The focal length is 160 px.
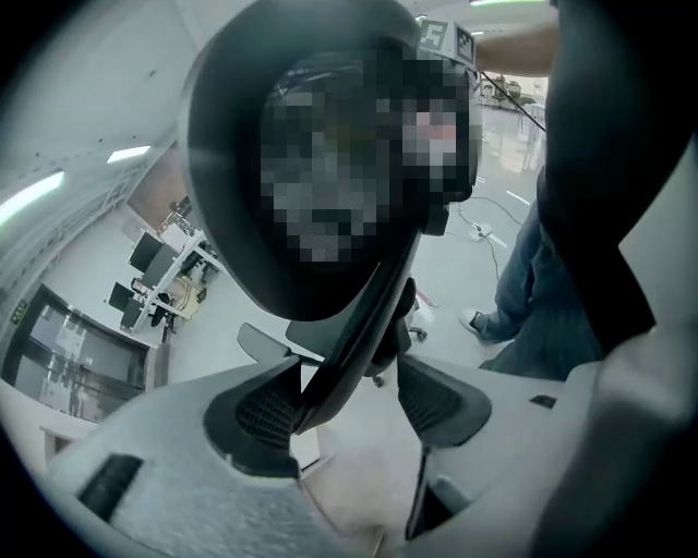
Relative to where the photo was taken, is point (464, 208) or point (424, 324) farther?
point (464, 208)

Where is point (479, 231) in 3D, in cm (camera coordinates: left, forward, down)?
(-111.0, 116.9, -37.9)

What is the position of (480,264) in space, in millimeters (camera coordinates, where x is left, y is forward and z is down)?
(-980, 1041, -87)

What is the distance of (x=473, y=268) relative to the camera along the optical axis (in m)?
1.047

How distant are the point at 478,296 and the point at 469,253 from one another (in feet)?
1.212

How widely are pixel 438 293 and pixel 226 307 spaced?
7.788 ft

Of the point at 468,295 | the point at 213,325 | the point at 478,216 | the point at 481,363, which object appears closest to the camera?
the point at 481,363

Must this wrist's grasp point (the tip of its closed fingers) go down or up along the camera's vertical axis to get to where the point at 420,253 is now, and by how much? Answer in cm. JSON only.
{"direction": "up", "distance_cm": 23.7}

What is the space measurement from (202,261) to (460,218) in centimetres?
386.4

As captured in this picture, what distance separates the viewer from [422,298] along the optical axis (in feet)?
3.551

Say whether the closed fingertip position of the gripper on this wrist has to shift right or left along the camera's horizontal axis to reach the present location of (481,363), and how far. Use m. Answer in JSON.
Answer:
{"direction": "right", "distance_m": 0.758}

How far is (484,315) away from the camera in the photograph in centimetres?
80.4

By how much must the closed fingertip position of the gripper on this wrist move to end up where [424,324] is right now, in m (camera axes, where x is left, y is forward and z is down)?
(-0.481, 0.877, 0.258)

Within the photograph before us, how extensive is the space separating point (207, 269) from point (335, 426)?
3387 mm

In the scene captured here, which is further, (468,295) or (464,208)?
(464,208)

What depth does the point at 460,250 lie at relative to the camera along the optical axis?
1.155 meters

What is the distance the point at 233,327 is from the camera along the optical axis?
1605 millimetres

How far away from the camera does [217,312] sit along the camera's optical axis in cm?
187.9

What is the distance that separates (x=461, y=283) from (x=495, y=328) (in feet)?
1.331

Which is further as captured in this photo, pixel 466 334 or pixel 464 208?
pixel 464 208

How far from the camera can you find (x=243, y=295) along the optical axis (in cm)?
183.5

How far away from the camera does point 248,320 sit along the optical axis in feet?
5.183

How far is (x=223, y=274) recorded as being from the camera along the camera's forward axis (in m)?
2.341

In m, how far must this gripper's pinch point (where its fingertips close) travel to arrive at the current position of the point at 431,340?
1.016

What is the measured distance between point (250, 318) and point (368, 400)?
4.637ft

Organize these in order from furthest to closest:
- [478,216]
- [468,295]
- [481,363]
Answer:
1. [478,216]
2. [468,295]
3. [481,363]

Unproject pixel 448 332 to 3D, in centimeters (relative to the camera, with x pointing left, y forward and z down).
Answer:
(-62.2, 90.8, 35.5)
